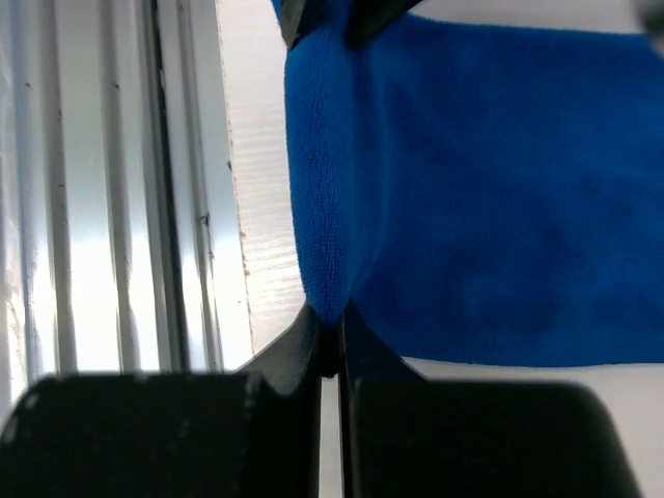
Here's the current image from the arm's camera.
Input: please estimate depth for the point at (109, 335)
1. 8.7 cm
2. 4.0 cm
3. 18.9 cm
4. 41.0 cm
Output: 3. 18.9 cm
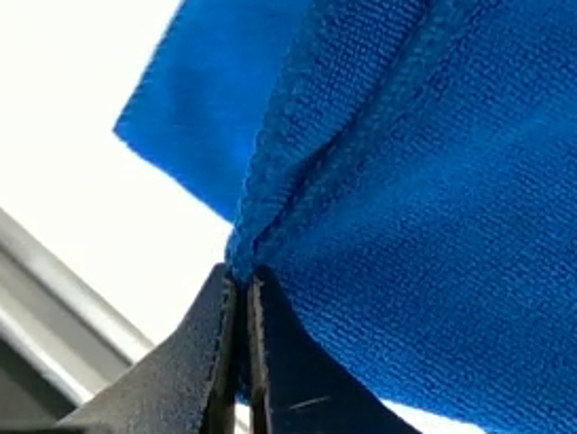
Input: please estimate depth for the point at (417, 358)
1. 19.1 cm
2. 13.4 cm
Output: 1. 19.1 cm
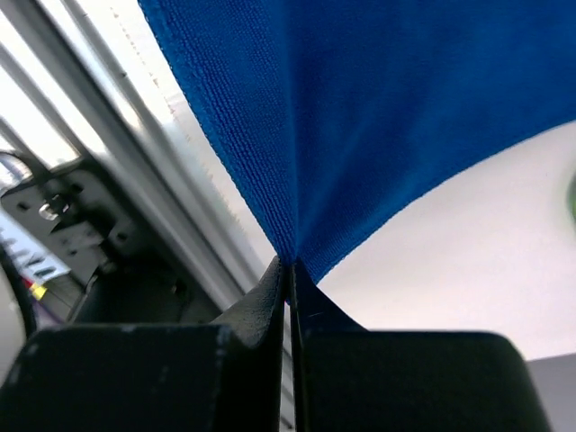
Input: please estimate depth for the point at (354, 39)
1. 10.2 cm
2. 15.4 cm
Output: 2. 15.4 cm
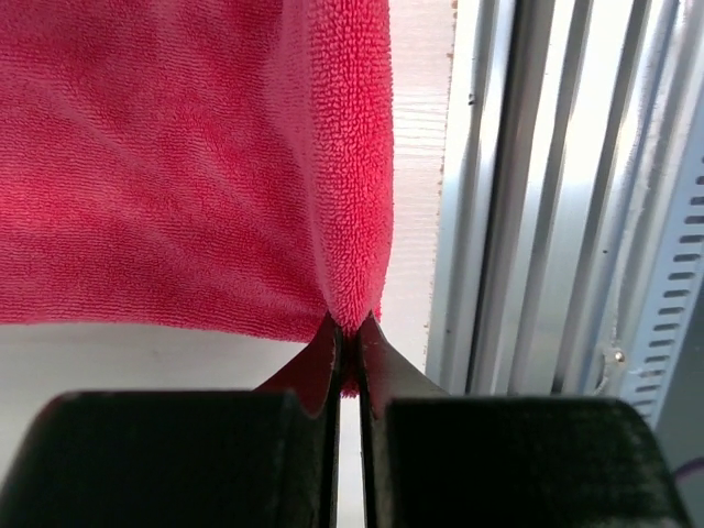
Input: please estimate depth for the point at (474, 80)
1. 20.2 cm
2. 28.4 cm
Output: 1. 20.2 cm
